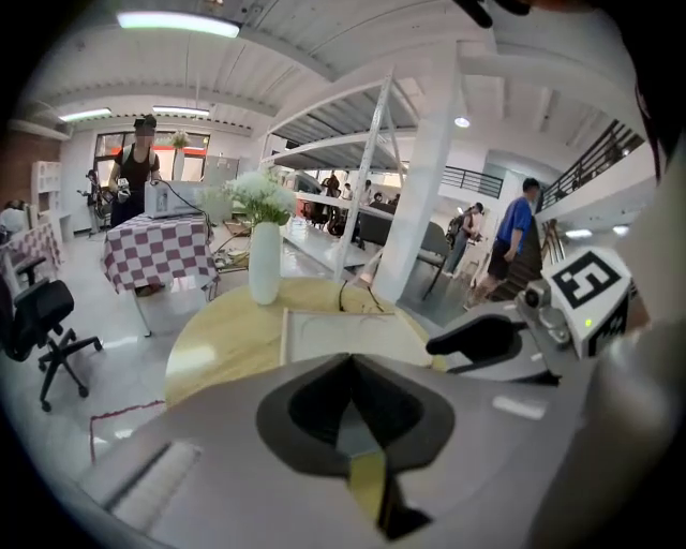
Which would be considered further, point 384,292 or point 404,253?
point 384,292

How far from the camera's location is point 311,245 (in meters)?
1.409

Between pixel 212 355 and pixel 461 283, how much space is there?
348.9 centimetres

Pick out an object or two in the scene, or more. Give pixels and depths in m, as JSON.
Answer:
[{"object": "box", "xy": [344, 332], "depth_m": 0.267}]

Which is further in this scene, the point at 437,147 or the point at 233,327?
the point at 437,147

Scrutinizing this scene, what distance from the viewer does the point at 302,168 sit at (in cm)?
204.5

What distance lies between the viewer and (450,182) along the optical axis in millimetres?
5323

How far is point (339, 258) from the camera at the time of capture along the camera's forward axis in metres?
1.030

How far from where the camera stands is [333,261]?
1.163 metres

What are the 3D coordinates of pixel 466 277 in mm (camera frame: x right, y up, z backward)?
(2572, -72, -3006)

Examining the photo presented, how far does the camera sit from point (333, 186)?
230.1 centimetres

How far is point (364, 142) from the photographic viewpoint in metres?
0.793

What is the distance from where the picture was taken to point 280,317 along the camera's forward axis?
350 mm

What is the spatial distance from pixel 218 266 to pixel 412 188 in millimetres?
1438

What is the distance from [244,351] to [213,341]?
6.8 cm

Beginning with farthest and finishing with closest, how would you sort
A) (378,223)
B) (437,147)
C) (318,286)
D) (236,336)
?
(378,223), (437,147), (318,286), (236,336)

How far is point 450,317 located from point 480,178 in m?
6.567

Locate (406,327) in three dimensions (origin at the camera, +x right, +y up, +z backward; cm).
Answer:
(12.2, -10.9, -30.8)
